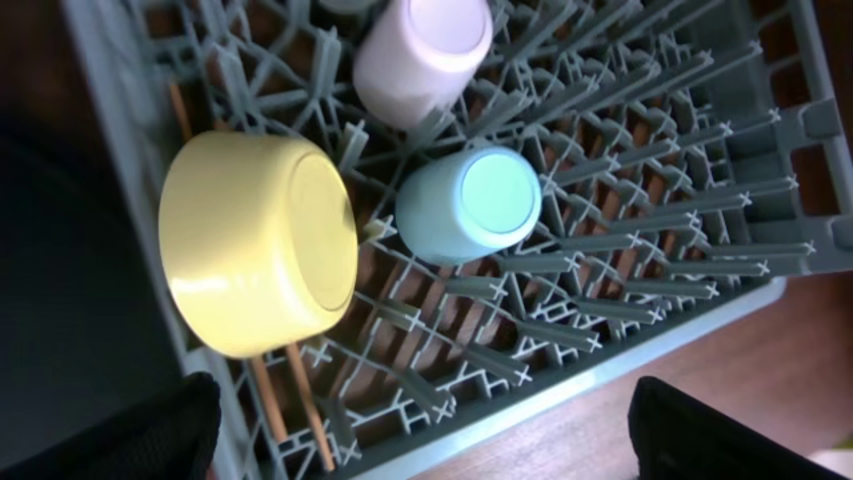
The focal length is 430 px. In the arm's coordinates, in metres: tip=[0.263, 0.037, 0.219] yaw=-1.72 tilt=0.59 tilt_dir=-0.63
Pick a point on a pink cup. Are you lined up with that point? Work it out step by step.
Pink cup: pixel (420, 55)
Where the gripper would land: (330, 311)
Offset right in the picture: about 0.036 m
Offset up in the picture: about 0.149 m
Picture right, in the arm's axes = (cos(yaw), sin(yaw)) = (cos(-1.72), sin(-1.72)) = (-0.149, -0.989)
Picture up, in the arm's axes = (-sin(yaw), cos(yaw)) = (0.989, -0.149)
Move = offset right * picture right + offset up * picture up = 0.036 * (-0.149, -0.989) + 0.149 * (0.989, -0.149) = (0.142, -0.058) m
New position = tip + move = (0.263, 0.037) + (0.142, -0.058) = (0.405, -0.021) m
Length of the move = sqrt(0.142^2 + (-0.058)^2) = 0.153 m
Lined up (within 0.02 m)? 0.153 >= 0.02, so no
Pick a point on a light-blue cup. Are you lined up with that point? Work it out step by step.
Light-blue cup: pixel (469, 204)
Where the gripper would land: (330, 311)
Offset right in the picture: about 0.063 m
Offset up in the picture: about 0.065 m
Picture right, in the arm's axes = (cos(yaw), sin(yaw)) = (cos(-1.72), sin(-1.72)) = (-0.149, -0.989)
Picture up, in the arm's axes = (-sin(yaw), cos(yaw)) = (0.989, -0.149)
Move = offset right * picture right + offset up * picture up = 0.063 * (-0.149, -0.989) + 0.065 * (0.989, -0.149) = (0.055, -0.072) m
New position = tip + move = (0.263, 0.037) + (0.055, -0.072) = (0.318, -0.035) m
Length of the move = sqrt(0.055^2 + (-0.072)^2) = 0.091 m
Lined up (within 0.02 m)? 0.091 >= 0.02, so no
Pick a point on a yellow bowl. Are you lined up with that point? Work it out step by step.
Yellow bowl: pixel (255, 240)
Where the gripper would land: (330, 311)
Offset right in the picture: about -0.042 m
Offset up in the picture: about 0.040 m
Picture right, in the arm's axes = (cos(yaw), sin(yaw)) = (cos(-1.72), sin(-1.72)) = (-0.149, -0.989)
Picture up, in the arm's axes = (-sin(yaw), cos(yaw)) = (0.989, -0.149)
Move = offset right * picture right + offset up * picture up = -0.042 * (-0.149, -0.989) + 0.040 * (0.989, -0.149) = (0.046, 0.036) m
New position = tip + move = (0.263, 0.037) + (0.046, 0.036) = (0.309, 0.073) m
Length of the move = sqrt(0.046^2 + 0.036^2) = 0.058 m
Lined up (within 0.02 m)? 0.058 >= 0.02, so no
